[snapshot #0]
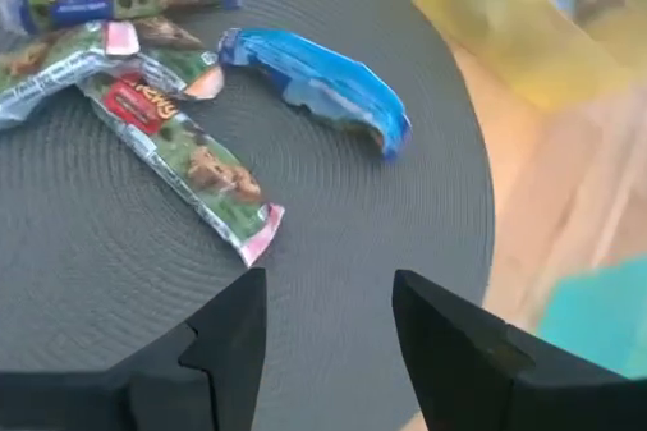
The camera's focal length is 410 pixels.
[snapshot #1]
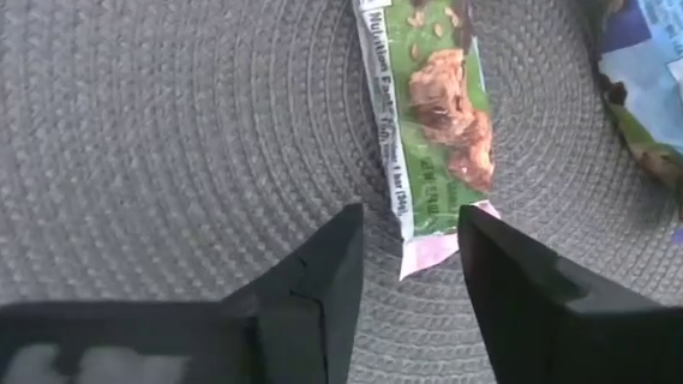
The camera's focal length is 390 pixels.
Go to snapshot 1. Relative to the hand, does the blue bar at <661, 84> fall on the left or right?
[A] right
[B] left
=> [A] right
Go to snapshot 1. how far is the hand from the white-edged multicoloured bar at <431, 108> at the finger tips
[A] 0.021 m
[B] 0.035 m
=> [B] 0.035 m
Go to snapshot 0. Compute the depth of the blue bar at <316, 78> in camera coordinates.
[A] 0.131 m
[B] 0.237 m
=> [B] 0.237 m
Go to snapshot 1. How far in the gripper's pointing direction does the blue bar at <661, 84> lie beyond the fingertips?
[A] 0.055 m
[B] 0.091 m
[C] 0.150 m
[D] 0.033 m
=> [D] 0.033 m
